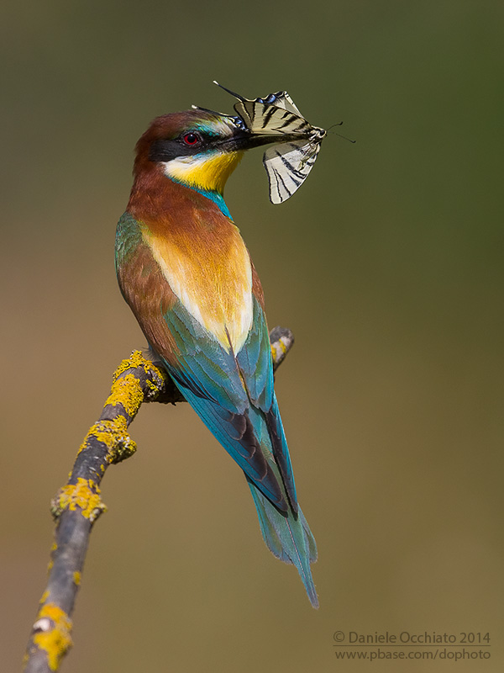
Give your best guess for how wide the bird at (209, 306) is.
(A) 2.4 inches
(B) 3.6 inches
A

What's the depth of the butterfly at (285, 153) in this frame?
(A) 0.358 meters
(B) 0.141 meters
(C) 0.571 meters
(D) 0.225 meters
C

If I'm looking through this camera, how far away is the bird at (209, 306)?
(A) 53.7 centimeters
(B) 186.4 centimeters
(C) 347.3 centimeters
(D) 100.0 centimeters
A

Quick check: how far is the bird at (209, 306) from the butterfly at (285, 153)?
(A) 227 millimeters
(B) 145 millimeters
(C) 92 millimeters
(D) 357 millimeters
C

